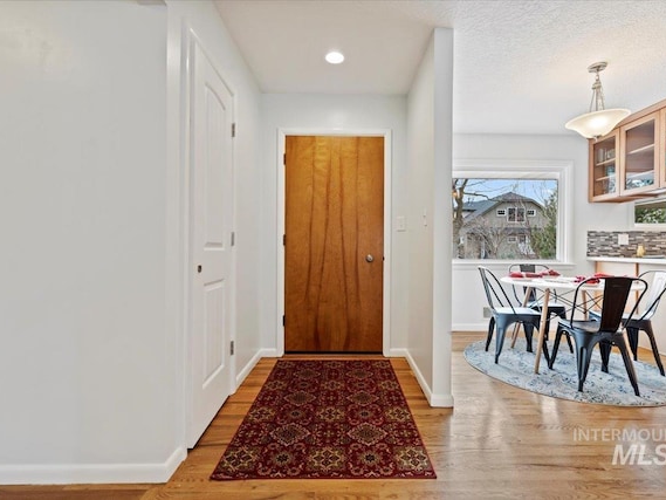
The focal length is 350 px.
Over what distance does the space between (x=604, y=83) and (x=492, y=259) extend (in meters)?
2.04

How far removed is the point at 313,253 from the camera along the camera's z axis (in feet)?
10.8

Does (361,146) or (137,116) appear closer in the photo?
(137,116)

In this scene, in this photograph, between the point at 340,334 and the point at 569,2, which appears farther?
the point at 340,334

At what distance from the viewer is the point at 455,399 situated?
7.46ft

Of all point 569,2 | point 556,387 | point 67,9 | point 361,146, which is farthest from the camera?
point 361,146

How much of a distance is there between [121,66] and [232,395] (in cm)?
194

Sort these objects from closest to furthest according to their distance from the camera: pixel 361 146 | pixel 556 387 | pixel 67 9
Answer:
1. pixel 67 9
2. pixel 556 387
3. pixel 361 146

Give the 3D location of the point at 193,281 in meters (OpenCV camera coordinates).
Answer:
(-0.66, 0.15, 1.70)

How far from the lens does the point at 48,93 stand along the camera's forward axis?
145 cm

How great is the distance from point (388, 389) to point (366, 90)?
246 cm

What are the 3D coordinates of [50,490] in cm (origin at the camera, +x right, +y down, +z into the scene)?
(-113, 96, 145)

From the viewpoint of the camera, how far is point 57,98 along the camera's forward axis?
4.77 feet

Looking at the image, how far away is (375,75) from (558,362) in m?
2.82

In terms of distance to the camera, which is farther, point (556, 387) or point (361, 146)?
point (361, 146)

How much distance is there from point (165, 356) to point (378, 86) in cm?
263

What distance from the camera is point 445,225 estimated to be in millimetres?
2182

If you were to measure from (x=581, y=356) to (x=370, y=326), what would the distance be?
163 centimetres

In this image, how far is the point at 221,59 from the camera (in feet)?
7.17

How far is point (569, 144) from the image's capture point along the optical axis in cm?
413

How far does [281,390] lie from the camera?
7.99 feet

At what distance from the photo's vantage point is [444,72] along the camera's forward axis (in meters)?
2.18

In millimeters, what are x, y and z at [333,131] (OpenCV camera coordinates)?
(3, -1070, 3212)
